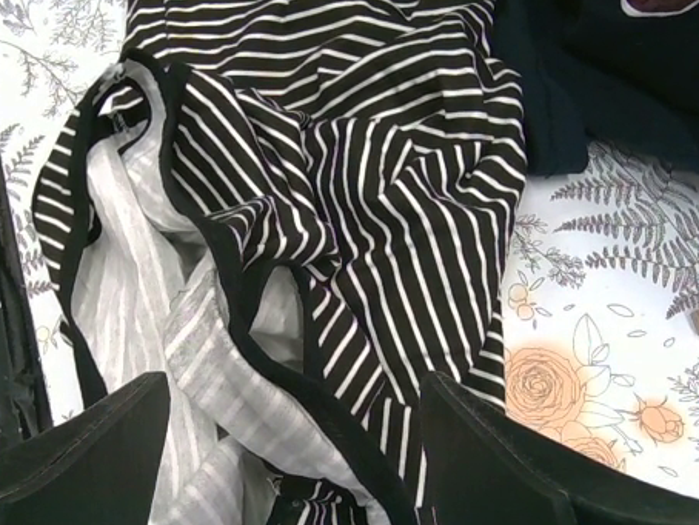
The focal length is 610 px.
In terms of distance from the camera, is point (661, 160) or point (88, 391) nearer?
point (88, 391)

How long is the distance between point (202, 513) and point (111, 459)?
12.0 cm

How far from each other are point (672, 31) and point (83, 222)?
0.270m

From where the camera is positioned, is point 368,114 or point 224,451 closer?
point 224,451

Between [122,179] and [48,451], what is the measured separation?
0.206m

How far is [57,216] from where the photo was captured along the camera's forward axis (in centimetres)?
28.7

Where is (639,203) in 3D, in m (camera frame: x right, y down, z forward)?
(0.149, -0.029, 0.327)

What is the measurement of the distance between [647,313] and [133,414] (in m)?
0.269

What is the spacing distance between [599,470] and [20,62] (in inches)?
15.78

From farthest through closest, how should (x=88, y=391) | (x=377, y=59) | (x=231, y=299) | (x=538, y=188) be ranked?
1. (x=538, y=188)
2. (x=377, y=59)
3. (x=88, y=391)
4. (x=231, y=299)

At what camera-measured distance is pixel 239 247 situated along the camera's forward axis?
18.9 centimetres

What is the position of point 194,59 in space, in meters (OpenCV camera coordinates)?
(-0.086, -0.112, 0.336)

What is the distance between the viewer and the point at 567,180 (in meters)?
0.332

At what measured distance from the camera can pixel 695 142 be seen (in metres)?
0.302

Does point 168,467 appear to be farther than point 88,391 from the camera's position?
No

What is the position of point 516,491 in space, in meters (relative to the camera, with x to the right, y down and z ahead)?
(0.023, 0.032, 0.084)

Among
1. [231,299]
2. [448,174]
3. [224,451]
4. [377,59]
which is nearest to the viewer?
[231,299]

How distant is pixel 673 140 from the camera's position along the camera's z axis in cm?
30.5

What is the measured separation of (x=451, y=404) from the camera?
0.120 metres

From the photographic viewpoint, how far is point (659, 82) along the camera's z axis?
0.299 m

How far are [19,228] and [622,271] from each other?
1.064ft

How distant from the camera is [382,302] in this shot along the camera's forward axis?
263 millimetres

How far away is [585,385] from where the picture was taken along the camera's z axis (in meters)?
0.294
